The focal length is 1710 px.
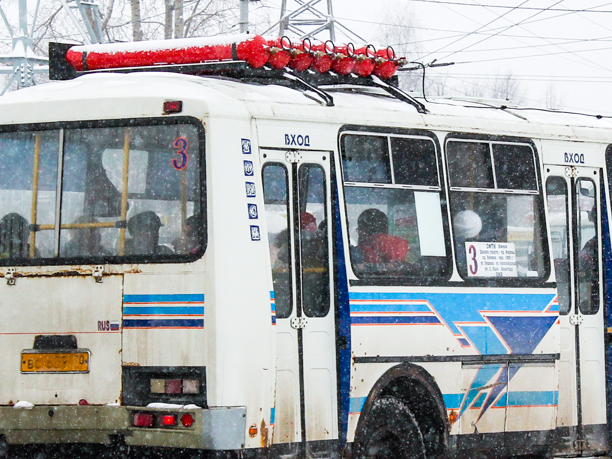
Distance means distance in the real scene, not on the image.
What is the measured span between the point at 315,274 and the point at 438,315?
1262 millimetres

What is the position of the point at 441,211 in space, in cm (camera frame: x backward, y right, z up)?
(-1187, 94, 13)

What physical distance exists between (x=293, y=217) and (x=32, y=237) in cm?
162

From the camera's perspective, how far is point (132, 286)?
1015cm

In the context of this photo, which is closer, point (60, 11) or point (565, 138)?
point (565, 138)

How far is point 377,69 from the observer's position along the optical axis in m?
12.2

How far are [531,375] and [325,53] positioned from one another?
293cm

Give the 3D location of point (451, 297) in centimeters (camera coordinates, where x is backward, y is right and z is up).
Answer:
(-1185, 101, -47)

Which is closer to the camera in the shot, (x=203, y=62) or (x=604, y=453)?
(x=203, y=62)

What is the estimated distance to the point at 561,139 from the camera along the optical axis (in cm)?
1319

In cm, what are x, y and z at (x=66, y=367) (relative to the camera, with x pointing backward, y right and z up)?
(-1030, -144, -83)

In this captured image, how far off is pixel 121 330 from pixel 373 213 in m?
2.05

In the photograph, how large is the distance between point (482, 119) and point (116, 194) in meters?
3.28

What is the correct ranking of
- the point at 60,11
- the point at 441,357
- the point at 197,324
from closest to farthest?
1. the point at 197,324
2. the point at 441,357
3. the point at 60,11

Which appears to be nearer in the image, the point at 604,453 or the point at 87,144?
the point at 87,144

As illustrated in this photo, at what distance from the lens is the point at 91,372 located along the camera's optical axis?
1020cm

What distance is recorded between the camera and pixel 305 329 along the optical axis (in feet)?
34.8

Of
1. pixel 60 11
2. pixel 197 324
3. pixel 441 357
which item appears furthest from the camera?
pixel 60 11

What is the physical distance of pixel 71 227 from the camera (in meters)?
10.5

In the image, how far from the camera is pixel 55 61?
1179 cm

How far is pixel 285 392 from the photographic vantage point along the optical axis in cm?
1039

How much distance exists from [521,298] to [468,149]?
119 cm

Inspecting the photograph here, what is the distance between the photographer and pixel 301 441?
34.4 ft
